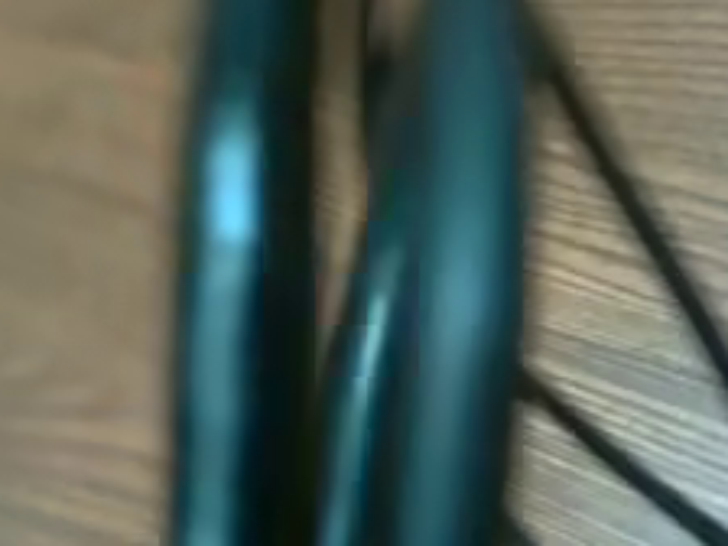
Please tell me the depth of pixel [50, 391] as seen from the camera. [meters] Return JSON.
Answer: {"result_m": 0.48}
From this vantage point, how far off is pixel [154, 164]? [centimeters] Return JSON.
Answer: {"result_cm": 51}
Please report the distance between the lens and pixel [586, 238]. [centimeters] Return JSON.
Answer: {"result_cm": 40}
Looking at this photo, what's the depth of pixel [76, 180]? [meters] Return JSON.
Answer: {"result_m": 0.53}
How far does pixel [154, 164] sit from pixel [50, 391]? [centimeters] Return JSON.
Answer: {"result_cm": 12}
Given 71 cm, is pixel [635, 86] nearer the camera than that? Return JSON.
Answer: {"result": true}
